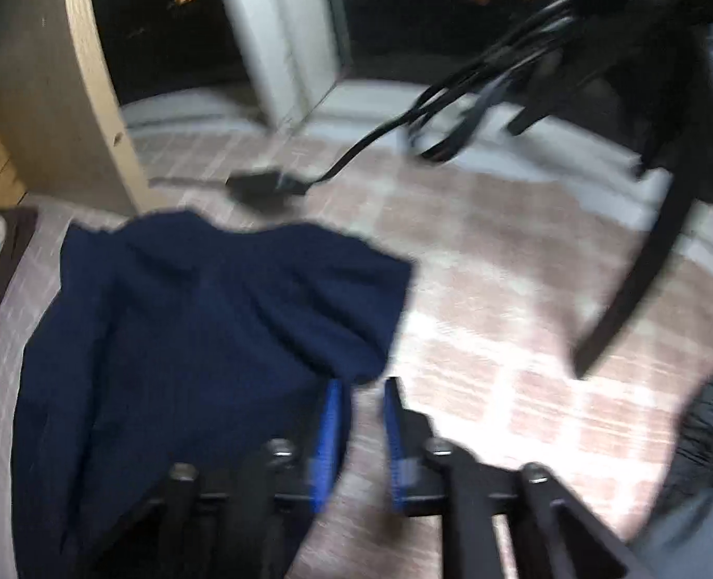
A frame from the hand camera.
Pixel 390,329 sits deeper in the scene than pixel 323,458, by 68 mm.
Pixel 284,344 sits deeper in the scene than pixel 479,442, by 27 mm.
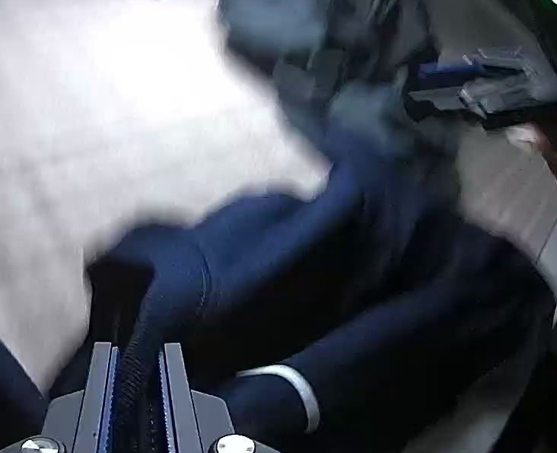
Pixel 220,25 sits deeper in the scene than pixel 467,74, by 252 mm.
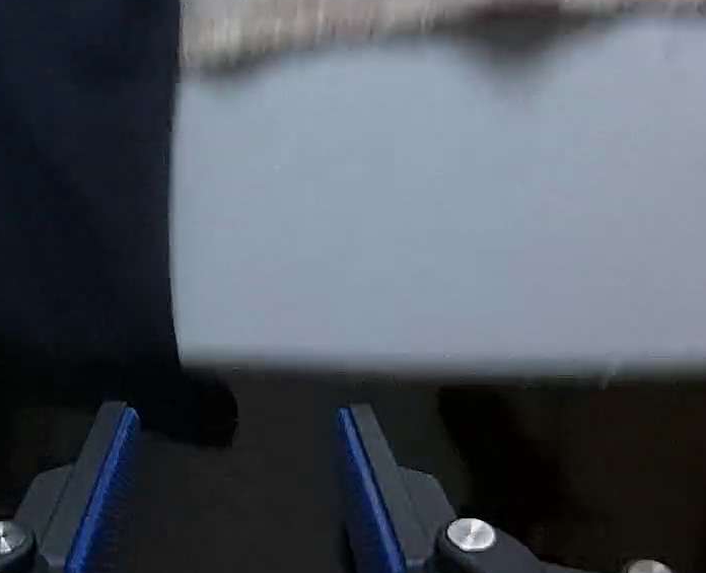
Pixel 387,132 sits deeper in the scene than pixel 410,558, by 80 mm.
